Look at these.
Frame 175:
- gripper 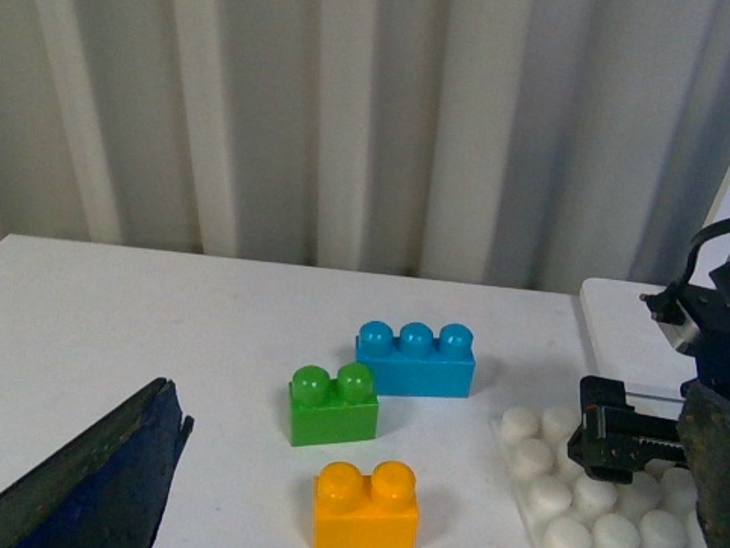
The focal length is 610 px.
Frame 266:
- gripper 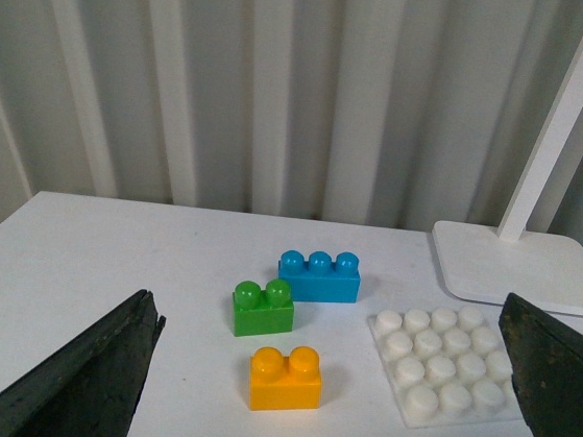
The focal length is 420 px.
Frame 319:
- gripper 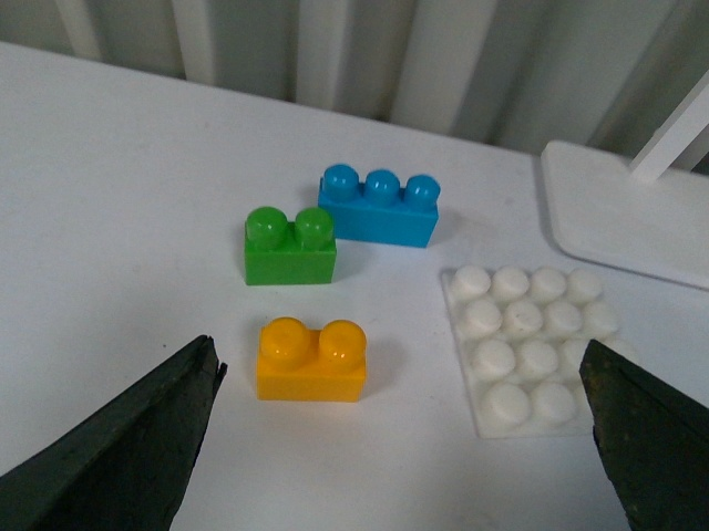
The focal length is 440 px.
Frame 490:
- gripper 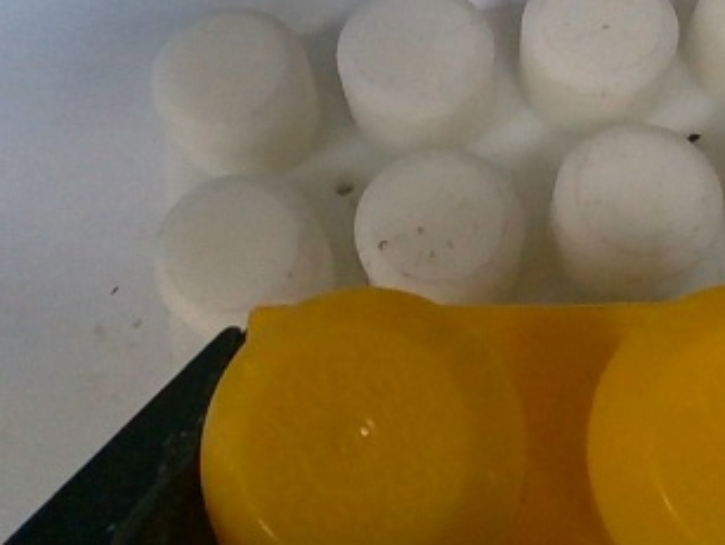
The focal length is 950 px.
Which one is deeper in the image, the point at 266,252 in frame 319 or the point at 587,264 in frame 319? point at 587,264 in frame 319
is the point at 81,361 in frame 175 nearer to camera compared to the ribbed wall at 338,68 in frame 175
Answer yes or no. Yes.
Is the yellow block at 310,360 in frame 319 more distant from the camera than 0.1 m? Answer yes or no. Yes.
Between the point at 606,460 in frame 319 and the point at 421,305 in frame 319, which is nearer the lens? point at 606,460 in frame 319
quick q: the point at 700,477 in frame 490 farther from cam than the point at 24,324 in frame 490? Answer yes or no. No.
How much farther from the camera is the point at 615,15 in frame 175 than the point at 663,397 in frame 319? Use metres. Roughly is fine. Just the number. 0.49
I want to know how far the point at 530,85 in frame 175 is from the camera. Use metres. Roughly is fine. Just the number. 0.60
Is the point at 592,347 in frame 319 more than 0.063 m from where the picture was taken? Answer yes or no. Yes.
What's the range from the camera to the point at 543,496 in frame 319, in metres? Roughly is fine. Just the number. 0.27
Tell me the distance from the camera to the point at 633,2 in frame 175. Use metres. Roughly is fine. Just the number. 0.55
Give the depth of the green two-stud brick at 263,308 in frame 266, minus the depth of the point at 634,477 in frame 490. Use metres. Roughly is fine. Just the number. 0.37
